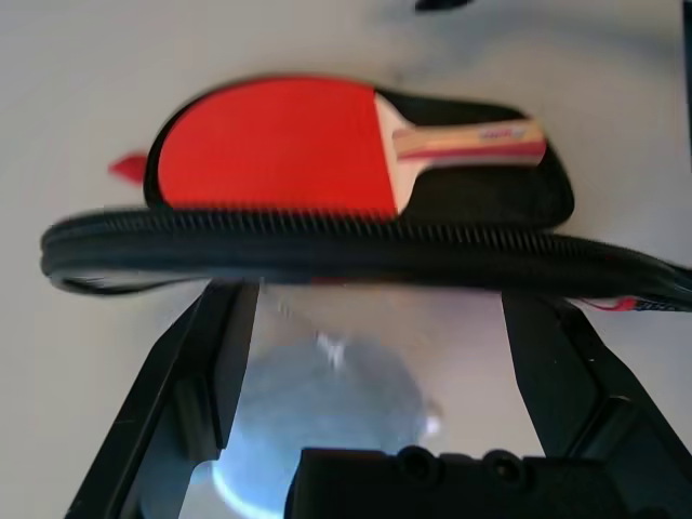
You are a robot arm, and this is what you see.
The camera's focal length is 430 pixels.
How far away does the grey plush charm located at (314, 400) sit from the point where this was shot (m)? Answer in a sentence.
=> The camera's distance to the grey plush charm located at (314, 400) comes out to 0.218 m.
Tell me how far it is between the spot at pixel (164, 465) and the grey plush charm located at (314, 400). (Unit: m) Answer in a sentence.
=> The 3D distance between the spot at pixel (164, 465) and the grey plush charm located at (314, 400) comes to 0.152 m.
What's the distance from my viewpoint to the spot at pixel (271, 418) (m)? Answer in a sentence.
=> In this image, the depth of the spot at pixel (271, 418) is roughly 0.214 m.
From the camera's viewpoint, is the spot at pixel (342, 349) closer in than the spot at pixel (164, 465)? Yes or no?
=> No
